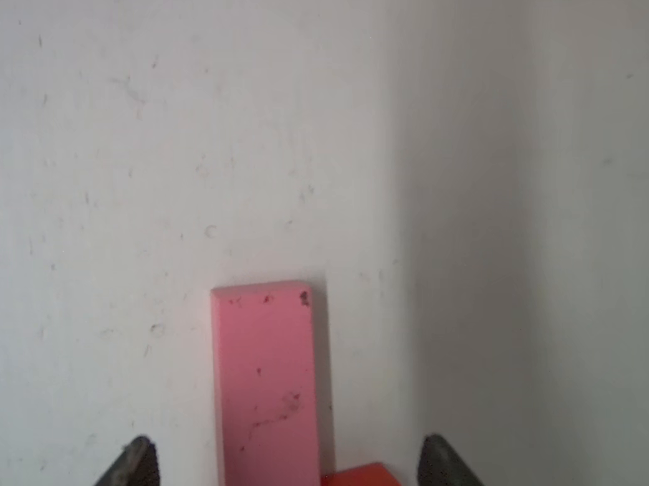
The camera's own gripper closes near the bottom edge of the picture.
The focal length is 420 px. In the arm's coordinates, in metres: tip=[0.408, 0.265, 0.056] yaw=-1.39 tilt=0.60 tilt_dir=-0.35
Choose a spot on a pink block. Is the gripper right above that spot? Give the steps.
Pink block: pixel (269, 468)
Where the gripper would land: (261, 412)
Gap right in the image ≈ 0.003 m
Gap up in the image ≈ -0.016 m
Image right, in the arm's axes = (cos(yaw), sin(yaw)) = (cos(-1.39), sin(-1.39)) = (0.180, -0.984)
Image up, in the arm's axes = (-sin(yaw), cos(yaw)) = (0.984, 0.180)
Move = gap right × image right + gap up × image up = 0.003 × (0.180, -0.984) + (-0.016) × (0.984, 0.180) = (-0.015, -0.006) m
Goal = tip + move = (0.408, 0.265) + (-0.015, -0.006) = (0.393, 0.259) m
Length of the move = √((-0.015)² + (-0.006)²) = 0.016 m
Lined up (within 0.02 m)? 0.016 < 0.02, so yes
